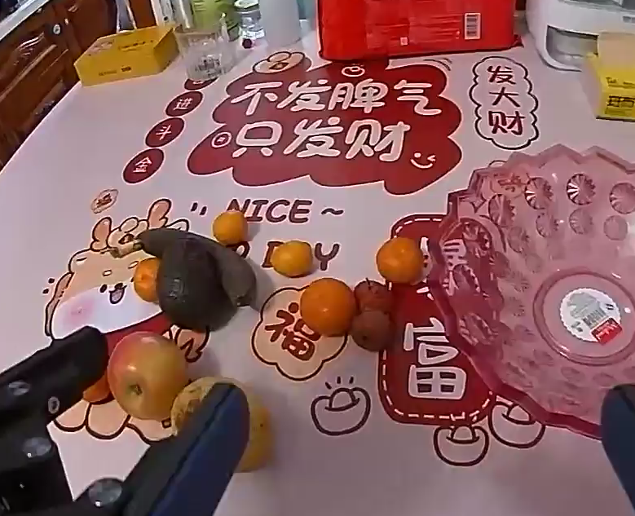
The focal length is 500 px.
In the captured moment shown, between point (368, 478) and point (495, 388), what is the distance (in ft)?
0.372

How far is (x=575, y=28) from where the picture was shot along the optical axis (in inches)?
20.93

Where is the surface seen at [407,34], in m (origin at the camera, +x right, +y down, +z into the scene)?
(0.115, -0.310, 0.633)

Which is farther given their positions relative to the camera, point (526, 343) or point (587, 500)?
point (526, 343)

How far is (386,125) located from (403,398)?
334mm

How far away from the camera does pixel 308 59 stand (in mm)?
701

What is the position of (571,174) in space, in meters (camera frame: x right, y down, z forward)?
(0.224, -0.075, 0.396)

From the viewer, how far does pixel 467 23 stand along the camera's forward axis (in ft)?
2.025

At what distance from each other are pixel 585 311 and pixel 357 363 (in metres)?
0.191

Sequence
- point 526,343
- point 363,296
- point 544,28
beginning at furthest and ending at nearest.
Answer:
1. point 544,28
2. point 363,296
3. point 526,343

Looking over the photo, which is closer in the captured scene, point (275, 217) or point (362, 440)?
point (362, 440)

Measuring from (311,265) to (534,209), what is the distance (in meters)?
0.204

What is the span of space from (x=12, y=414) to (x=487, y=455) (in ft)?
0.985

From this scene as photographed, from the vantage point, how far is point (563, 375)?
320 mm

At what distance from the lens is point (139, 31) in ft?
2.584

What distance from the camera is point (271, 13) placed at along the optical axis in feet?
2.326

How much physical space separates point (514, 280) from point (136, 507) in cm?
36.5

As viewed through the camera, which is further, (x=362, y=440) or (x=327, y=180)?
(x=327, y=180)

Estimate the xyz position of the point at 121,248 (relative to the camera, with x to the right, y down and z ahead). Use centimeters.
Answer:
(-21.3, -1.0, 50.7)

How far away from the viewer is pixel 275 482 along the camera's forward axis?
1.081ft

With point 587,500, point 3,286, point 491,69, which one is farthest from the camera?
point 491,69

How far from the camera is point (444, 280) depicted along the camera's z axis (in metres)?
0.334

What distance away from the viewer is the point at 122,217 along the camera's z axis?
21.22 inches
